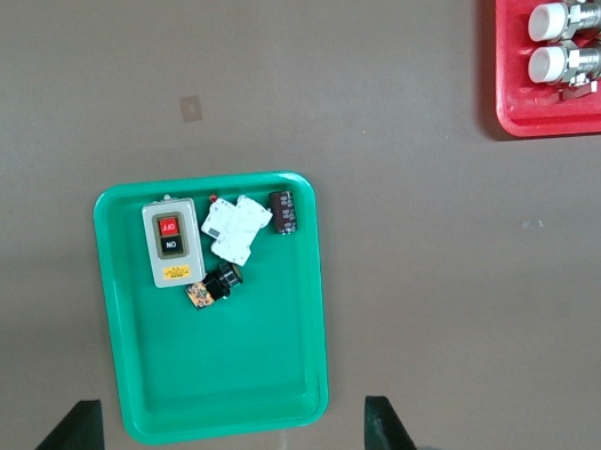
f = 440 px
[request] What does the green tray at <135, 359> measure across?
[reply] About 26.4cm.
